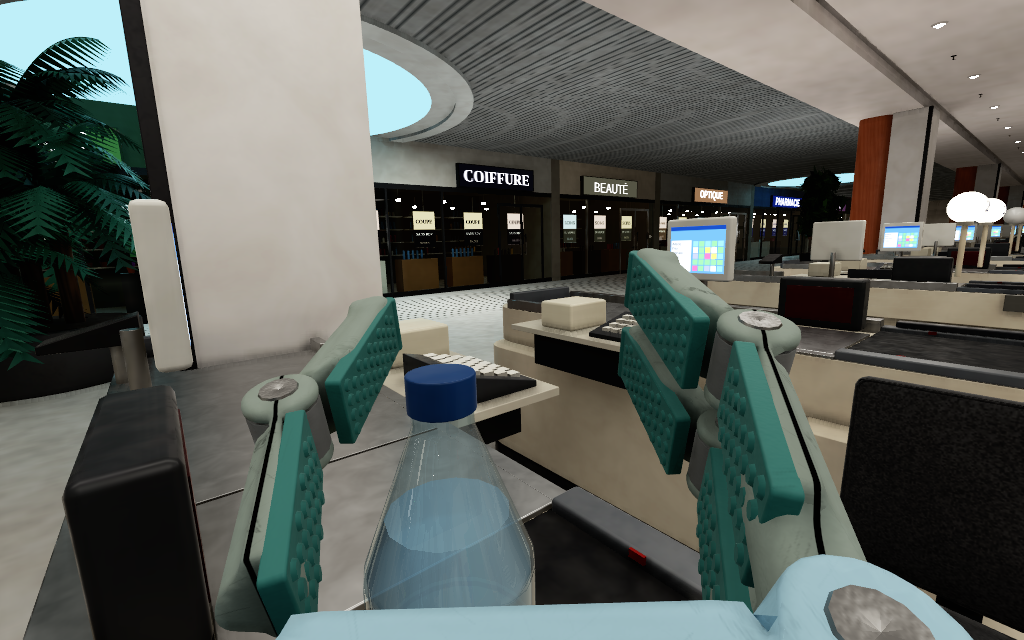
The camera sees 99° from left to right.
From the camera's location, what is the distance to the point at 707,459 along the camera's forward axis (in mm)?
95

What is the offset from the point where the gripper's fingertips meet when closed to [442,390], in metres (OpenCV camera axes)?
(-0.028, 0.022, 0.048)

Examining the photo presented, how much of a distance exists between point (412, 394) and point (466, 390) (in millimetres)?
22

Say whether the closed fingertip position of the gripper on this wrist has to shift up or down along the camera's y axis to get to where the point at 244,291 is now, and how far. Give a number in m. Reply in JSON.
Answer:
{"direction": "up", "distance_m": 0.099}

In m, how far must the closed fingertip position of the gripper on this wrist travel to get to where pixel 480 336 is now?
5.730

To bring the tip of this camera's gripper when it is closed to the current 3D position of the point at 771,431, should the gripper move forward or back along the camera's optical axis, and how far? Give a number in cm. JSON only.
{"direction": "back", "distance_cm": 7.0}

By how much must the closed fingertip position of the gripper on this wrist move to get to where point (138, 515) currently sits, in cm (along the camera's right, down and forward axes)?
(-29.7, 14.9, 22.0)

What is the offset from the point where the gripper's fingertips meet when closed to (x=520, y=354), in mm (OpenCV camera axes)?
(44, 171, 2135)

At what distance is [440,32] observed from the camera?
16.522 feet

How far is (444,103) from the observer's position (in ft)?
24.871

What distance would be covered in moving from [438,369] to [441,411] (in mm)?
24

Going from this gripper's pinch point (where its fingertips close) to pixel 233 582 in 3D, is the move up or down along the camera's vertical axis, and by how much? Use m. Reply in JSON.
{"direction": "down", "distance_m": 0.029}

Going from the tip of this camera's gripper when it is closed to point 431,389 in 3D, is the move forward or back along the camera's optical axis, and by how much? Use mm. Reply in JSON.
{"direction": "forward", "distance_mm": 48}

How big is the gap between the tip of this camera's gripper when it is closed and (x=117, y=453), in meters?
0.428

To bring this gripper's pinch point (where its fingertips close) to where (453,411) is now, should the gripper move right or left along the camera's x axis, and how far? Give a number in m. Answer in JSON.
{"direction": "left", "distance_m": 0.024}

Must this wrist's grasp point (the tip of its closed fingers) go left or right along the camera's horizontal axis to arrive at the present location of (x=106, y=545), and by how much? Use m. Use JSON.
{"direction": "left", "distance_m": 0.313}

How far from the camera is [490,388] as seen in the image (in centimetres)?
101.7

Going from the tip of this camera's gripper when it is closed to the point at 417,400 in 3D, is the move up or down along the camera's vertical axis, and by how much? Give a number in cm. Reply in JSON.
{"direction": "down", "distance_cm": 2.7}

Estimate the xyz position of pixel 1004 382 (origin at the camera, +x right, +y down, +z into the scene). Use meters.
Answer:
(1.159, 0.147, 1.037)

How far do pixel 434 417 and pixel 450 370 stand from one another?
24 mm
